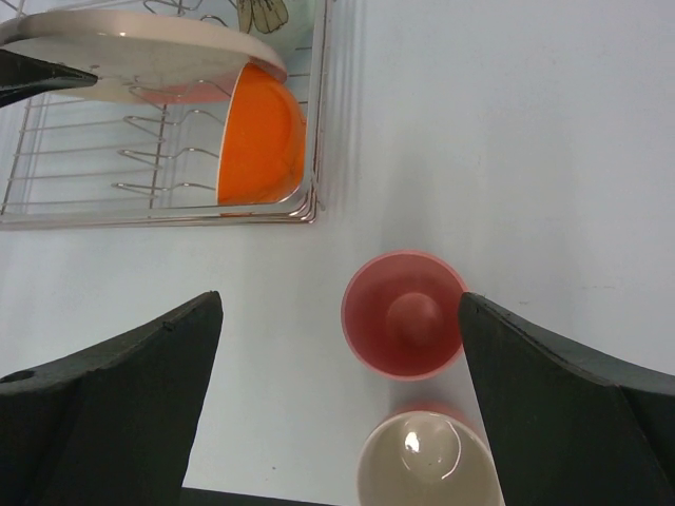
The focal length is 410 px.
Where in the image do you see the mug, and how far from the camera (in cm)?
[422, 464], 31.1 cm

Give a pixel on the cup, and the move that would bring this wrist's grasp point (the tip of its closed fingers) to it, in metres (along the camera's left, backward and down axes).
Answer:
[404,314], offset (-0.053, -0.196, 0.033)

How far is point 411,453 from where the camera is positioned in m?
0.314

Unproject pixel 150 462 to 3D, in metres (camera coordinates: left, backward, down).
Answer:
(0.045, -0.095, 0.048)

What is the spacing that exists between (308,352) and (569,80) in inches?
12.86

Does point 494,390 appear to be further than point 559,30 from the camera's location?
No

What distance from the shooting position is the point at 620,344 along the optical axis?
0.305 m

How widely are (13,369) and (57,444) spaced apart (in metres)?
0.487

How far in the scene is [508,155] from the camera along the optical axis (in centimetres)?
35.3

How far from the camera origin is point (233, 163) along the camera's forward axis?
27.5 centimetres

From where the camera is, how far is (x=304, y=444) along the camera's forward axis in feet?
1.133

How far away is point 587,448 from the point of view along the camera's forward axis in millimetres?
71

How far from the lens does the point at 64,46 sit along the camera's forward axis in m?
0.237

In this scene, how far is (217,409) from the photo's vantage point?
36.9cm

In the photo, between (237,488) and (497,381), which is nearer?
(497,381)

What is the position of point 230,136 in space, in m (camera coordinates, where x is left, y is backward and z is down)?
(0.073, -0.268, -0.078)

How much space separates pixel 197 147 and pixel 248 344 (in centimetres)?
21.3

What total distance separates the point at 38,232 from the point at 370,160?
38.4cm

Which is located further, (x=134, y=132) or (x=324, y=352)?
(x=134, y=132)
